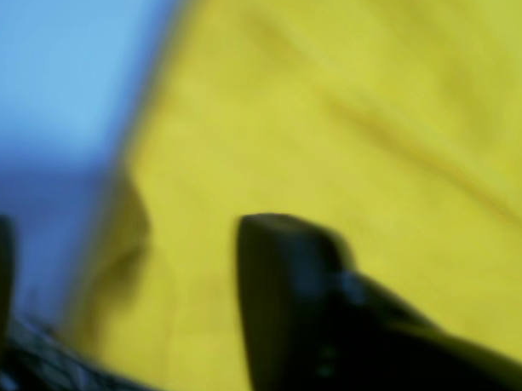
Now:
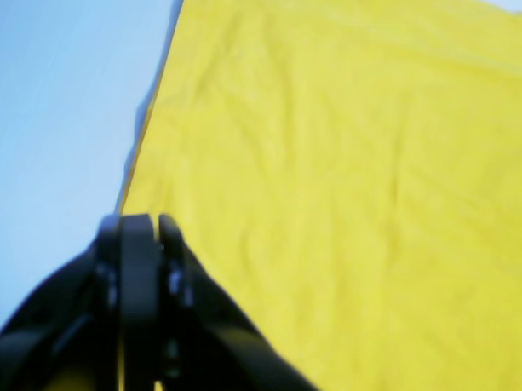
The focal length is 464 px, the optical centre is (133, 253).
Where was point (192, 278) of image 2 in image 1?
on the gripper
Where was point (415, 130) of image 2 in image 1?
out of view
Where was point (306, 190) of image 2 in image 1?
out of view
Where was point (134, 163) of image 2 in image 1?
out of view
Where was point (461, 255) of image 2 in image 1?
out of view
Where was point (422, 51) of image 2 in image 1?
out of view
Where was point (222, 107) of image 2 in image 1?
out of view
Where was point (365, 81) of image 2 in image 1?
out of view
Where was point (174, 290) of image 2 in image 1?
on the gripper
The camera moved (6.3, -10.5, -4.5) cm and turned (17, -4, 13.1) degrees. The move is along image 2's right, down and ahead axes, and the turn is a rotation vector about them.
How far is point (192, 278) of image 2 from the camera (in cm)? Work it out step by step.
Match in image 1: it moves with the camera, so can't triangulate
Depth by eye ≈ 9.5 cm
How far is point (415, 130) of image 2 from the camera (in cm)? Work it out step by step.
Match in image 1: out of view, so can't triangulate
Depth by eye ≈ 26.0 cm
